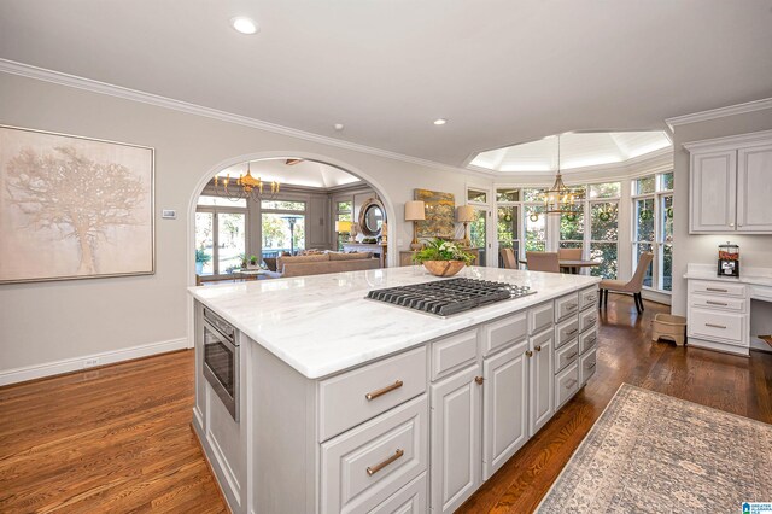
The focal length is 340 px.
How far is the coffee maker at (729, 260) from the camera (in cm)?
371.5
